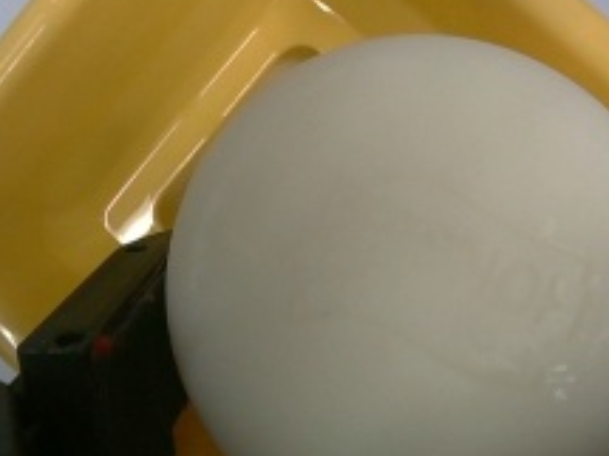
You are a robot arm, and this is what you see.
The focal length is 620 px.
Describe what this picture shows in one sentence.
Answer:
A large, smooth white ball-like object sits close to the camera beside a black gripper part, with a shiny yellow tray behind it.
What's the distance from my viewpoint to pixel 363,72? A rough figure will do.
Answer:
Looks like 71 millimeters.
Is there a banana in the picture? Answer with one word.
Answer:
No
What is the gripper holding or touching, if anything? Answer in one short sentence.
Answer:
The gripper appears to be touching a large, round white object.
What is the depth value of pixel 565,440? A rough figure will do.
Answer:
I'd say 61 millimeters.
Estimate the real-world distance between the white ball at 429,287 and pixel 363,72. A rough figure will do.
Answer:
About 26 millimeters apart.
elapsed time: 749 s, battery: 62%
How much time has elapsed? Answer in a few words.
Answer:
749 s
